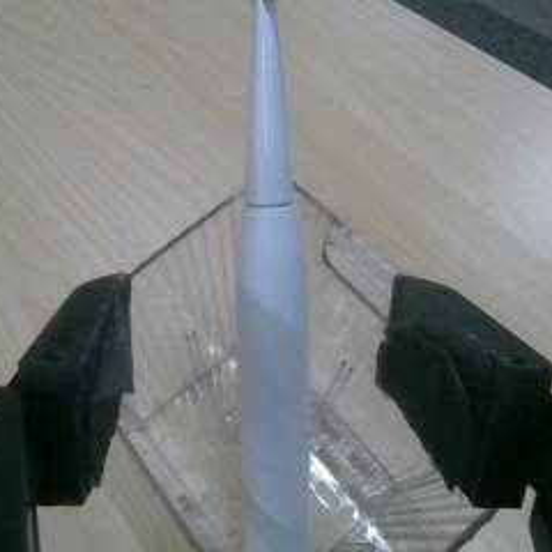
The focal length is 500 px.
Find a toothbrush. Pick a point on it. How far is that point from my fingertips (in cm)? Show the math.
Where the fingertips would meet: pixel (252, 305), depth ≈ 11.2 cm
Toothbrush: pixel (272, 286), depth ≈ 15.5 cm
Ahead = object depth - fingertip depth = 15.5 - 11.2 = 4.3 cm
Right of the fingertips ≈ 1.0 cm
Down from the fingertips ≈ -0.3 cm
Straight-line distance = √(ahead² + right² + down²) = √(4.3² + 1.0² + (-0.3)²) = 4.4 cm
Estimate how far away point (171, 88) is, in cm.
35.5
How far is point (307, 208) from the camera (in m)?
0.160
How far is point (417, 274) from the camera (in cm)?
27.3
